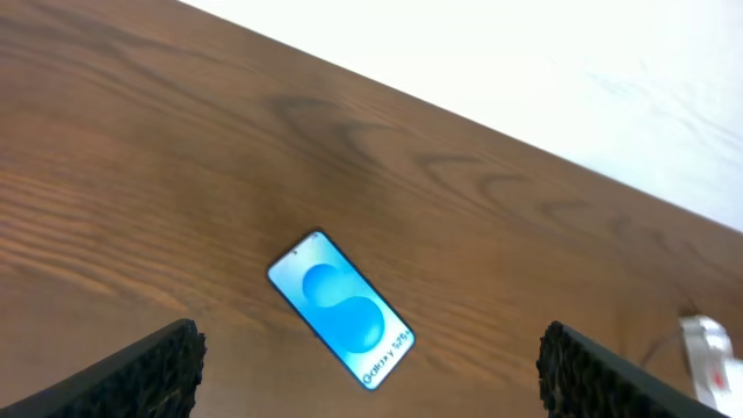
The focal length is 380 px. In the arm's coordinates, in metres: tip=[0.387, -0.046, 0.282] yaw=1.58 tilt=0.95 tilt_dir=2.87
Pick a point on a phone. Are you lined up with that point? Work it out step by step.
Phone: at (316, 278)
Spot straight below the gripper: (256, 373)
Gap right in the image ≈ 0.046 m
Gap up in the image ≈ 0.091 m
Image right, in the arm's axes = (cos(yaw), sin(yaw)) = (cos(1.58), sin(1.58)) = (-0.009, 1.000)
Image up, in the arm's axes = (-sin(yaw), cos(yaw)) = (-1.000, -0.009)
Move = gap right * image right + gap up * image up = 0.046 * (-0.009, 1.000) + 0.091 * (-1.000, -0.009) = (-0.091, 0.045) m
Target = tip + move = (0.387, -0.046) + (-0.091, 0.045) = (0.296, -0.001) m
Distance to move = sqrt((-0.091)^2 + 0.045^2) = 0.102 m
Lined up (within 0.02 m)? 0.102 >= 0.02, so no
